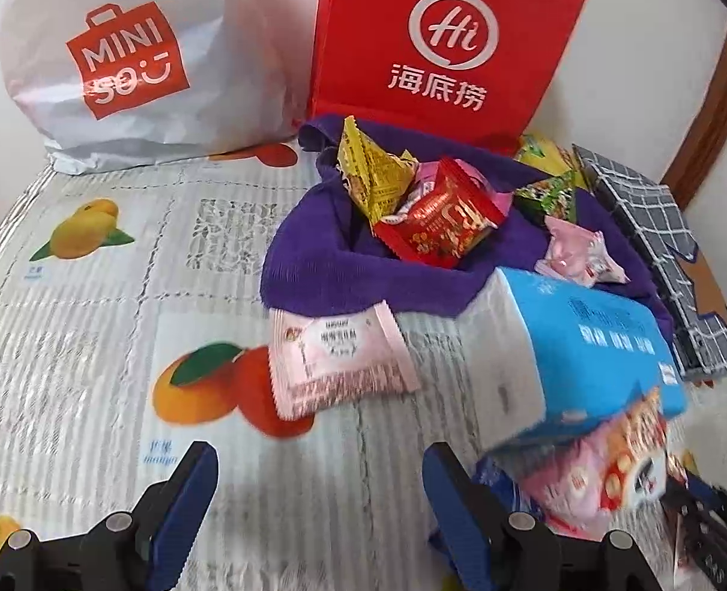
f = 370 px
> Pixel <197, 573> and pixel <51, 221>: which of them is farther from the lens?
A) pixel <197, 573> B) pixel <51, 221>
B) pixel <51, 221>
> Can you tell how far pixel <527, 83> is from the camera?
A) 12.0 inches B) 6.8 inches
A) 12.0 inches
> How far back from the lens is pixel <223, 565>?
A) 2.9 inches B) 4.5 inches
B) 4.5 inches
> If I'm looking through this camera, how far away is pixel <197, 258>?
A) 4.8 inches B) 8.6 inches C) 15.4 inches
B) 8.6 inches
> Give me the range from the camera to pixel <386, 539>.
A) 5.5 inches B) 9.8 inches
A) 5.5 inches
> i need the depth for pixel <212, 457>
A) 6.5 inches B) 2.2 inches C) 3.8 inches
C) 3.8 inches
